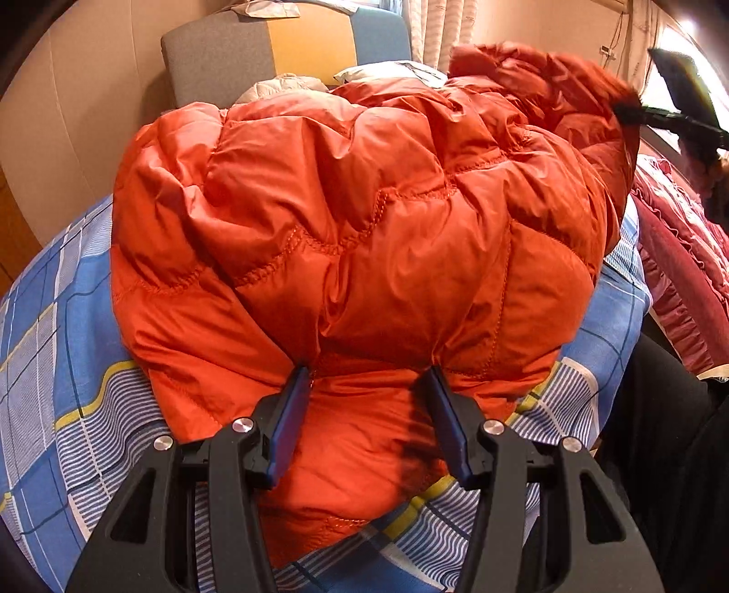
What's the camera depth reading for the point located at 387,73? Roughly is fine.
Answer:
714 mm.
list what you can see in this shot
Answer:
A puffy red-orange garment, a blue plaid bedspread, a multicolored headboard or cushion, curtains, dark red fabric at the right, a person's dark-clothed leg, and black grippers.
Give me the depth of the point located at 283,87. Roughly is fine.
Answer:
671 mm.
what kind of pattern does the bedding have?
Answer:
It has a plaid pattern with striped areas.
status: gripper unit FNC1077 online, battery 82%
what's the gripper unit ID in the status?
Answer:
FNC1077
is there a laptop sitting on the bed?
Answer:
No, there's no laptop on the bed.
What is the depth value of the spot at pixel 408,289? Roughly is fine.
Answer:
95 mm.
